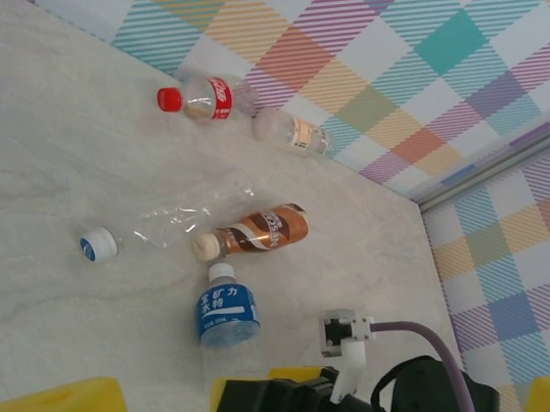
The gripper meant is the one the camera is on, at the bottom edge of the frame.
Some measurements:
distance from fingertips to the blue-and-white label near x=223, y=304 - 35.3 cm.
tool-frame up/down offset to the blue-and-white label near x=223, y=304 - Down by 17.1 cm.
